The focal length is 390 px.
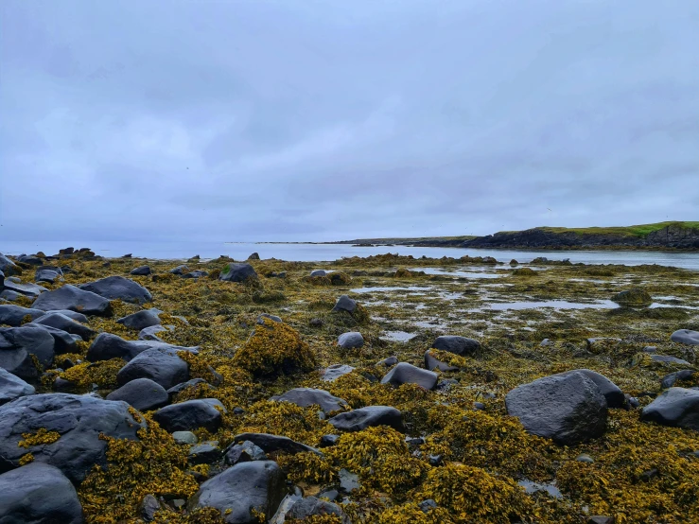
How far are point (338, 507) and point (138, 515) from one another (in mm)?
1203

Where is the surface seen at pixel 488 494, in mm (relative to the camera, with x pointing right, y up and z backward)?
(878, -1466, -2432)

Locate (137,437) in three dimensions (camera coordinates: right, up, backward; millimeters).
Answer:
(-1561, -1292, -2838)

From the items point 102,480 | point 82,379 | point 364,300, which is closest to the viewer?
point 102,480

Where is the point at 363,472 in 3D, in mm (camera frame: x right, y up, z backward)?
(104, -1544, -2826)

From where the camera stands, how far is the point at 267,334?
5.26 meters

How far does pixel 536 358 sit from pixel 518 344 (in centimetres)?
84

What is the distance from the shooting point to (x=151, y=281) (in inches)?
558

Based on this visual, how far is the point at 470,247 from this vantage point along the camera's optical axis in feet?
246

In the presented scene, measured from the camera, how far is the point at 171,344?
5.54m

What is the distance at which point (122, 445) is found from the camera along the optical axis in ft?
8.82

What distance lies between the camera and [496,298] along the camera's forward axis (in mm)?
12492

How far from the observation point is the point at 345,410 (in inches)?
151

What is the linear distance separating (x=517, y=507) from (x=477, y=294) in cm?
1135

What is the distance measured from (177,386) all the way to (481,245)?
3072 inches

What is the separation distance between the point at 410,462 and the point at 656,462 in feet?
5.88

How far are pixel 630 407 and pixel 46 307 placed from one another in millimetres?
8870

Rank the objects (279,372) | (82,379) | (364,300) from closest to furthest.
1. (82,379)
2. (279,372)
3. (364,300)

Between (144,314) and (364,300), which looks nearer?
(144,314)

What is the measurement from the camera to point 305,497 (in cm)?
245

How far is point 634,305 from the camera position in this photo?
10.9 m

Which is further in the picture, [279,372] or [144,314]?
[144,314]
